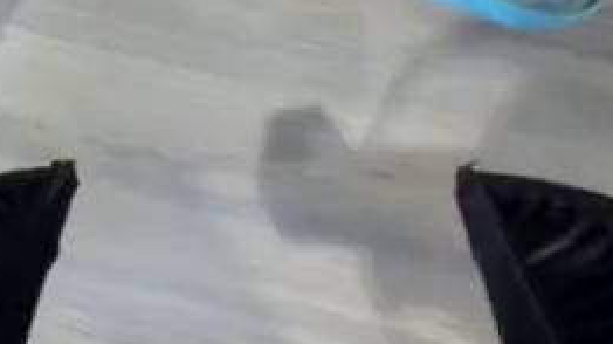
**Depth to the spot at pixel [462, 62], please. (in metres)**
0.401 metres

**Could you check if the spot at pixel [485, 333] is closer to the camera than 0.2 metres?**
No

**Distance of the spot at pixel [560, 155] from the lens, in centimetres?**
39.9 centimetres

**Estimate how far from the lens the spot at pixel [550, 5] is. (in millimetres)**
321 millimetres

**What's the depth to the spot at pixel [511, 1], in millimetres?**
312 millimetres

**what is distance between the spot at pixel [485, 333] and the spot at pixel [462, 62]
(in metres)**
0.128 metres

